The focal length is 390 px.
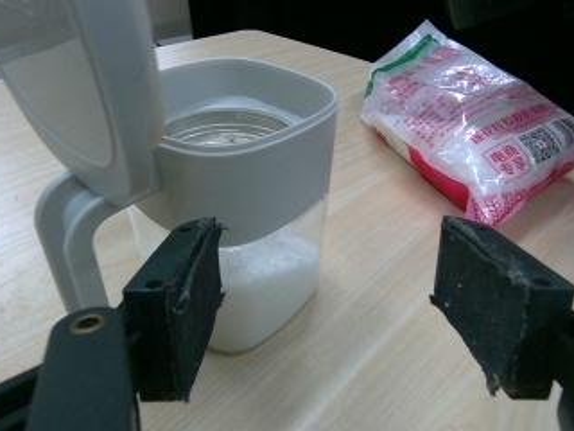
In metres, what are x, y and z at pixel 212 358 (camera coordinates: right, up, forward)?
(-0.033, -0.063, 0.173)

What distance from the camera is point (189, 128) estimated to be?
16.6cm

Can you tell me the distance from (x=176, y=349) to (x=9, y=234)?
0.22 meters

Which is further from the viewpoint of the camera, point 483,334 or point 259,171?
point 259,171

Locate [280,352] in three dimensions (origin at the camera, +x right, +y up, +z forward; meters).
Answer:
(-0.003, -0.062, 0.176)

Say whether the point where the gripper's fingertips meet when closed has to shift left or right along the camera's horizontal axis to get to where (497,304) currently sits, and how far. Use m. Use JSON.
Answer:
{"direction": "right", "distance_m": 0.029}

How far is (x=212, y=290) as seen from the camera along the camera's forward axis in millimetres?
90

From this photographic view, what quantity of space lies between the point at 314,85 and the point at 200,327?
105 millimetres

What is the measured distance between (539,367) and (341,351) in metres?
0.12

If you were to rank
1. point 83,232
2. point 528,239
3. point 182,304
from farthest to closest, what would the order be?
point 528,239
point 83,232
point 182,304

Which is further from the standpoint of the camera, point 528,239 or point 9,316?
point 528,239

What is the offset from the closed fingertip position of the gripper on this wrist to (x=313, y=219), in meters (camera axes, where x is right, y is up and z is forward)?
(-0.002, 0.006, 0.043)

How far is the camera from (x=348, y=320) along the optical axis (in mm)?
190

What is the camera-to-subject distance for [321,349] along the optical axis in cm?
17.8

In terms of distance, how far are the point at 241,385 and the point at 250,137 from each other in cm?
10.4

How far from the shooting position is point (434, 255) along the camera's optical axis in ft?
0.75

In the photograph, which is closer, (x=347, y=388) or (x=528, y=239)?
(x=347, y=388)

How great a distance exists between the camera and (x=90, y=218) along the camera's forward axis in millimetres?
113

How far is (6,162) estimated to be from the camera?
0.971 feet

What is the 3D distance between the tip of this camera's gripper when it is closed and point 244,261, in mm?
44

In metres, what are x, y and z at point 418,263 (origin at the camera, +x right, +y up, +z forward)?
(0.076, -0.027, 0.223)

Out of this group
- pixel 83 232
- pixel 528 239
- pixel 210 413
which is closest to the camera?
pixel 83 232

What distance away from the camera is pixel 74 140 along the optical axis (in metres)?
0.10

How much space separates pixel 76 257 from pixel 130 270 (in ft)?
0.34

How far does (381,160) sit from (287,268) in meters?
0.18

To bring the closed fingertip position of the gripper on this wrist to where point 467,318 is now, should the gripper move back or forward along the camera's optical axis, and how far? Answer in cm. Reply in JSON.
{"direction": "back", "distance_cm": 2.7}

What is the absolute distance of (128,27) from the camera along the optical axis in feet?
0.22
